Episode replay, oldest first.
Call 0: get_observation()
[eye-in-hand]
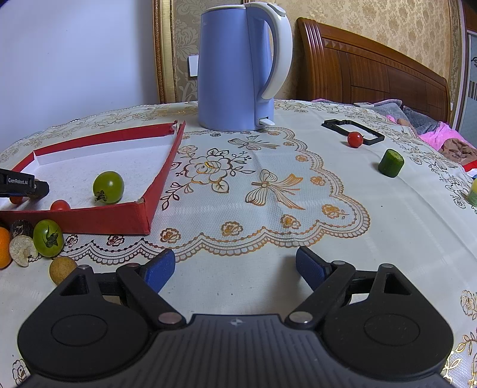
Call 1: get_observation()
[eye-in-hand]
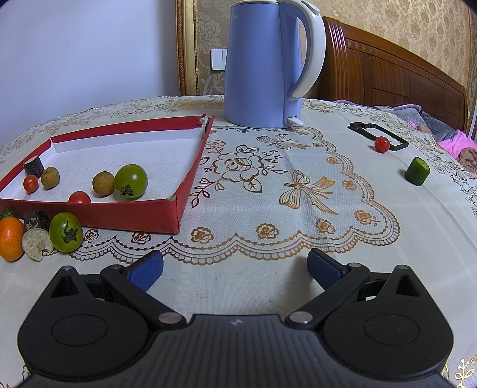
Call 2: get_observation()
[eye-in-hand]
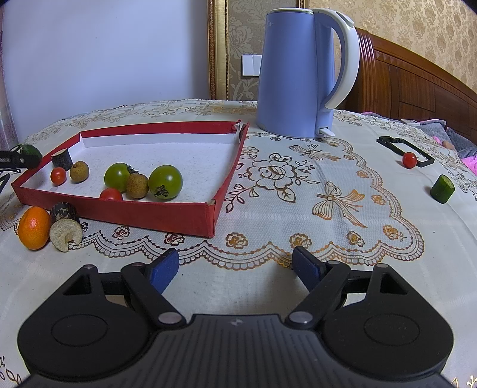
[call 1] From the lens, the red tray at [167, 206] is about 156mm away.
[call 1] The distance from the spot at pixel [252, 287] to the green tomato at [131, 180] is 141mm.
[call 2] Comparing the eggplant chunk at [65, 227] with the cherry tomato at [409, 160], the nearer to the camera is the eggplant chunk.
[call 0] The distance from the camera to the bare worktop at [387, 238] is 168mm.
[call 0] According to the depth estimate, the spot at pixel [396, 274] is 72mm from the camera.
